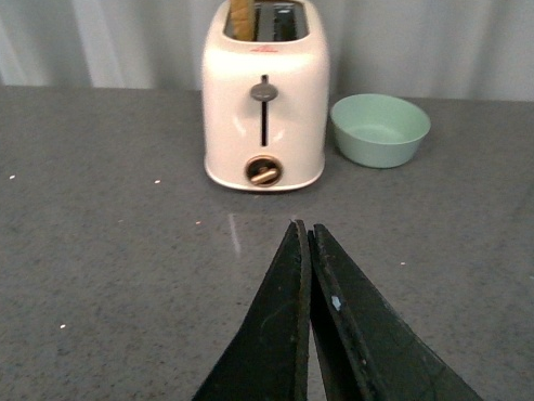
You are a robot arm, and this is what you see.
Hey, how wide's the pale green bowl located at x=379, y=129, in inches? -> Around 4.6 inches across.
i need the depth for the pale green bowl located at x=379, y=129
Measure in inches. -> Around 23.5 inches.
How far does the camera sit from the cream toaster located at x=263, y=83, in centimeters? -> The camera is 38.7 centimeters from the cream toaster located at x=263, y=83.
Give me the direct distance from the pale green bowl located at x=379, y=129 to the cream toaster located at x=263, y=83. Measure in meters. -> Best guess: 0.265 meters.
